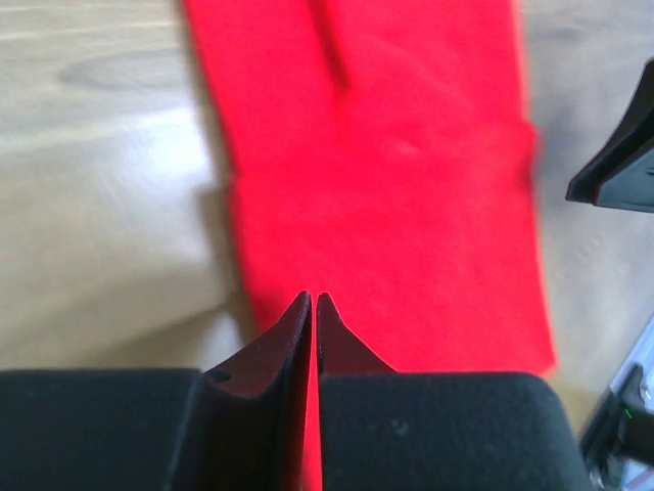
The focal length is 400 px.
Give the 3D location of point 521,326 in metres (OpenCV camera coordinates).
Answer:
(0.147, 0.059, 0.305)

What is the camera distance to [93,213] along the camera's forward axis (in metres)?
0.134

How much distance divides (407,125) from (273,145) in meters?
0.090

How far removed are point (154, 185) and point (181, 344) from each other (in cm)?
6.1

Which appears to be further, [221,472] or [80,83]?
[80,83]

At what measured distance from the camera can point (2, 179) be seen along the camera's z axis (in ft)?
0.389

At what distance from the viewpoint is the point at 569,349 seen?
394mm

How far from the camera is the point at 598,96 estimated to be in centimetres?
41.1

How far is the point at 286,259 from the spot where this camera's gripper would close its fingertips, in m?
0.035

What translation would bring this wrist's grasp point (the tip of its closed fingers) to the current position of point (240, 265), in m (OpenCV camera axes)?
(-0.031, -0.012, 0.020)

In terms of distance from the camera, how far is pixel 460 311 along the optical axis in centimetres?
26.3

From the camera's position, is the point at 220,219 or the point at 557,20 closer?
the point at 220,219

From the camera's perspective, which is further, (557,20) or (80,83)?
(557,20)

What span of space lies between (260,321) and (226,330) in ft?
0.051

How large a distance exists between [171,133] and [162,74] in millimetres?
21

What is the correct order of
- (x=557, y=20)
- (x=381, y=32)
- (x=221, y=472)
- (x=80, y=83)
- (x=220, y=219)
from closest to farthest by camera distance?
(x=221, y=472), (x=80, y=83), (x=220, y=219), (x=381, y=32), (x=557, y=20)

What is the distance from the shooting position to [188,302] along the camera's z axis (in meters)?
0.156

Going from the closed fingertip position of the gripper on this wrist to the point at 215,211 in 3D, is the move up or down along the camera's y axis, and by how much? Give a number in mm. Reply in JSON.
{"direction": "up", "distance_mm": 34}

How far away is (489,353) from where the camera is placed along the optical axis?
0.279 metres

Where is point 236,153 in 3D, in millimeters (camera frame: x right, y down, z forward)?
(-39, -40, 165)

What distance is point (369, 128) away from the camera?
0.209 metres

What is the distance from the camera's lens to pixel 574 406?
1.346 ft

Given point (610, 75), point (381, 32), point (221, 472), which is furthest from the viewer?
point (610, 75)

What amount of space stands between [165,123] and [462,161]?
0.186 metres

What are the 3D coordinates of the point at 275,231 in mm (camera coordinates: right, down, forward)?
(-24, -8, 174)

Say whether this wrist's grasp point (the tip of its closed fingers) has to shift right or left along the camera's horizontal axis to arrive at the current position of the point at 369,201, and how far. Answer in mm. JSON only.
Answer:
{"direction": "right", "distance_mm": 27}
